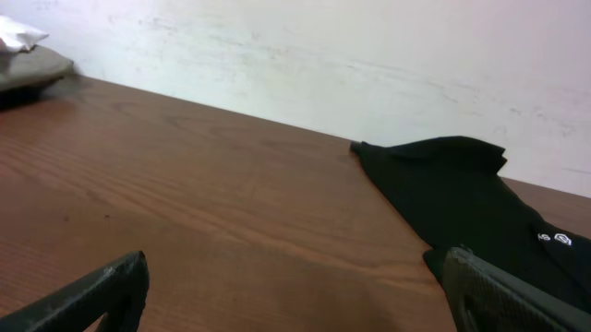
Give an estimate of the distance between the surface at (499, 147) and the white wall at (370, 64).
The segment joining the surface at (499, 147) and the white wall at (370, 64) has a length of 289 millimetres.
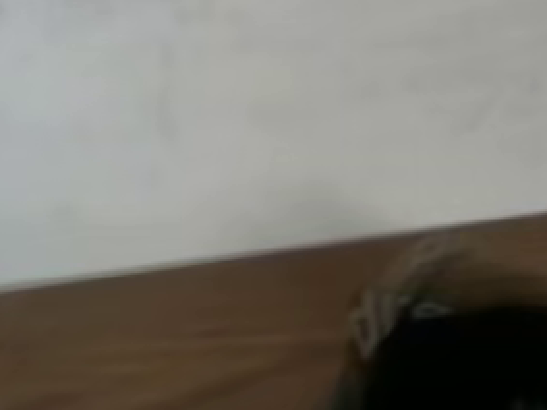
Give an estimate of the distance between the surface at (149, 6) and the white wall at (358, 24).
The segment joining the surface at (149, 6) and the white wall at (358, 24) has a length of 80 millimetres.
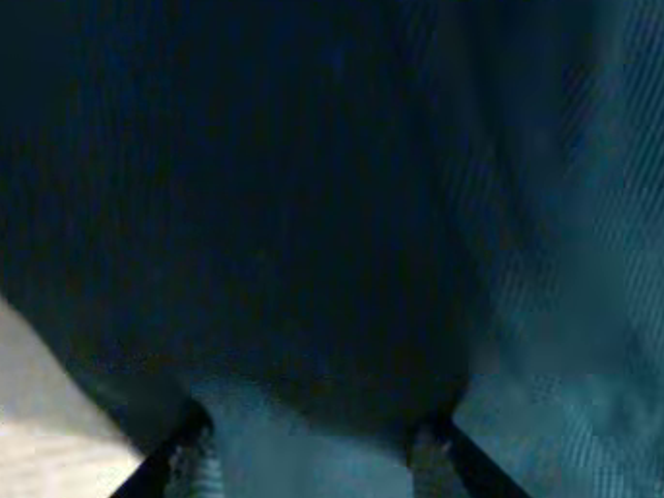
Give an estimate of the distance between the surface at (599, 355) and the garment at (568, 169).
The segment joining the surface at (599, 355) and the garment at (568, 169) has a length of 31 millimetres.
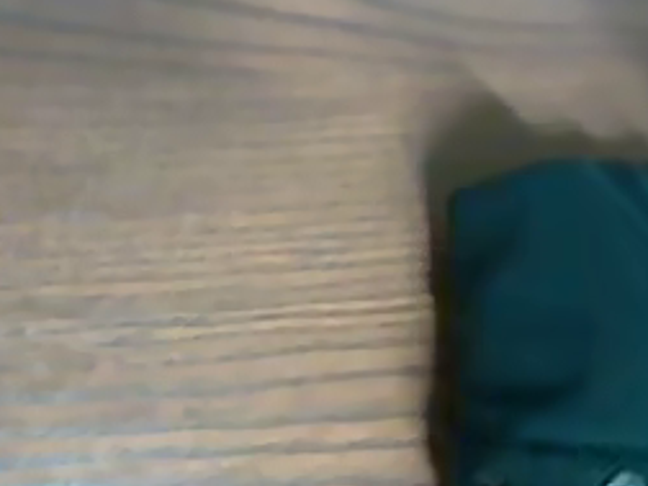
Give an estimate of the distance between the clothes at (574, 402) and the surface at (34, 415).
The segment joining the clothes at (574, 402) and the surface at (34, 415) has a length of 197 millimetres.
